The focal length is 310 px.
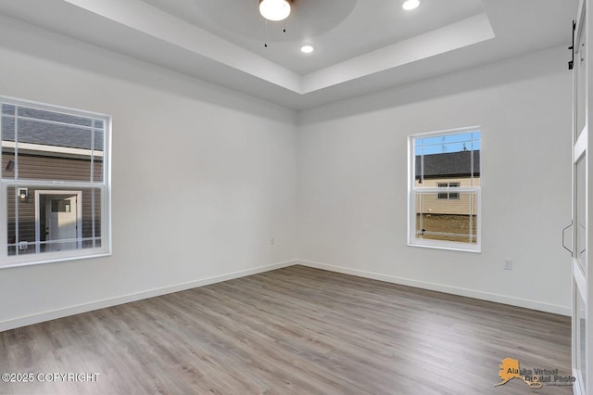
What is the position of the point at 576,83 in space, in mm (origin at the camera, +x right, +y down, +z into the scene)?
(1683, -682, 1857)

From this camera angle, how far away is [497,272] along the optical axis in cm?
373

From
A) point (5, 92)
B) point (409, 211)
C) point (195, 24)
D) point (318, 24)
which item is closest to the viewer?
point (318, 24)

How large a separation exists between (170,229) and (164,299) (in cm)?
88

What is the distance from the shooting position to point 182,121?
422 centimetres

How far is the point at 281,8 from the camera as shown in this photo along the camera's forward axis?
7.38 feet

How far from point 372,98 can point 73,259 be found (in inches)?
177

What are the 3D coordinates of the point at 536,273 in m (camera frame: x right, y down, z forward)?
(2.70, 0.86, 3.48)

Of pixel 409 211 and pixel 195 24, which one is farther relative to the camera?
pixel 409 211

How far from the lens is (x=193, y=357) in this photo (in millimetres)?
2420

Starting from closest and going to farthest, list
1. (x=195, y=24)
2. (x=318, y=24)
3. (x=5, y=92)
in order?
(x=318, y=24), (x=5, y=92), (x=195, y=24)

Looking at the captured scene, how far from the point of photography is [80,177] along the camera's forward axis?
11.3 ft

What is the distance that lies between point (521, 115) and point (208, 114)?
4.00 metres

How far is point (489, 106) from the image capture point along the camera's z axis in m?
3.79

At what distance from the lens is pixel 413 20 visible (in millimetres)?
3453

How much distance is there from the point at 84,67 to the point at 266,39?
211 centimetres

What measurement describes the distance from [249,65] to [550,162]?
12.4 feet

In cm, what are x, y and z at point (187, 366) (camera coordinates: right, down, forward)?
(-81, 125, 229)

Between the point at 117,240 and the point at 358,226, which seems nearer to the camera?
the point at 117,240

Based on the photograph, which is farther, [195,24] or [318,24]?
[195,24]

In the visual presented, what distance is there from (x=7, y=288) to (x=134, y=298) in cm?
118

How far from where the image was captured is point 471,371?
2.22 m

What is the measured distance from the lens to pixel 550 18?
9.37 ft
